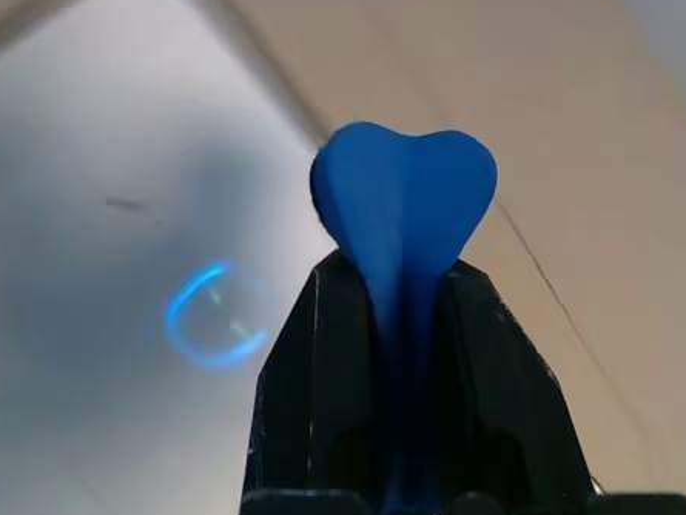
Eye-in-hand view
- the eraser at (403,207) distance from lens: 4.4 inches
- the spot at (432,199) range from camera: 4.5 inches
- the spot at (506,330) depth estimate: 4.0 inches
